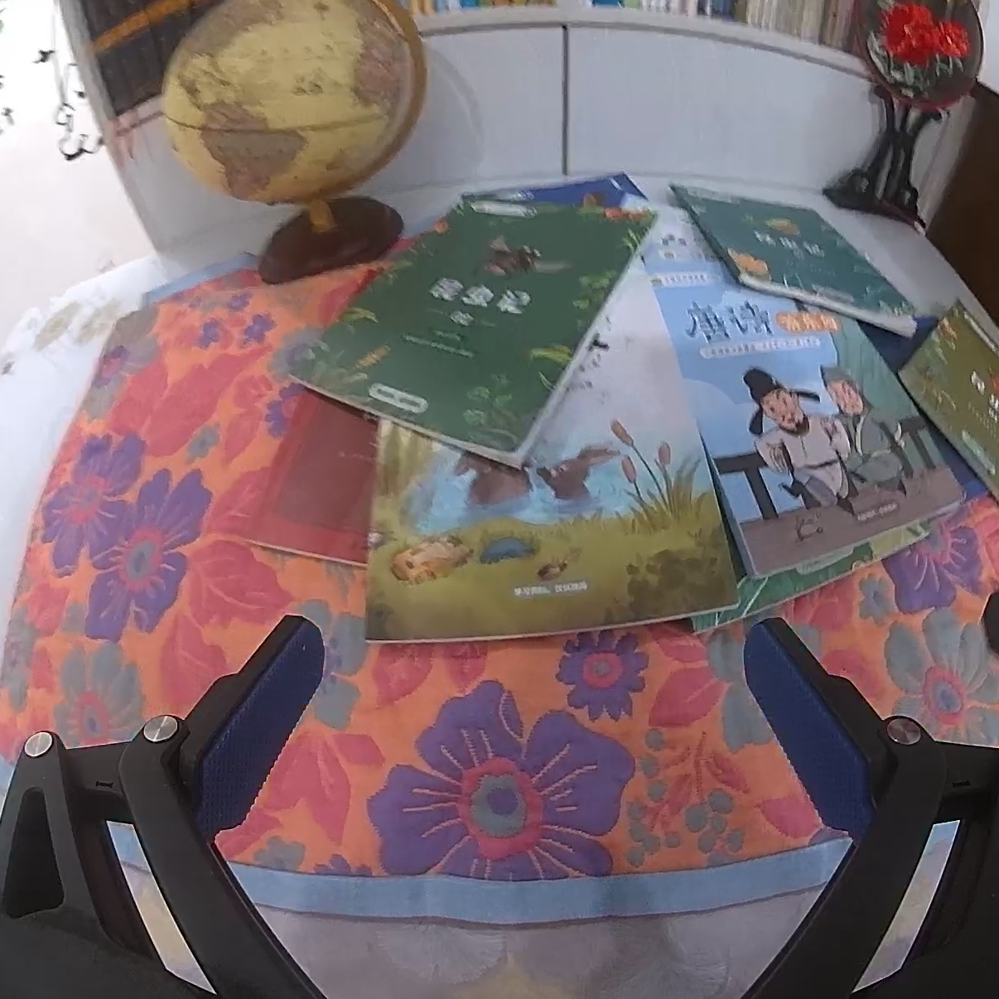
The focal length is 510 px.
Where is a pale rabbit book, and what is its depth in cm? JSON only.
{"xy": [606, 533], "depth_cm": 23.7}
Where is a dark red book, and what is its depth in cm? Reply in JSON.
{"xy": [316, 503], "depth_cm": 25.8}
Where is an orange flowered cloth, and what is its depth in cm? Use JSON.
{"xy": [620, 754], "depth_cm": 19.7}
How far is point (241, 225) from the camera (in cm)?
43.6
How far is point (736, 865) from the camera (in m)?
0.167
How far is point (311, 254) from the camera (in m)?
0.366
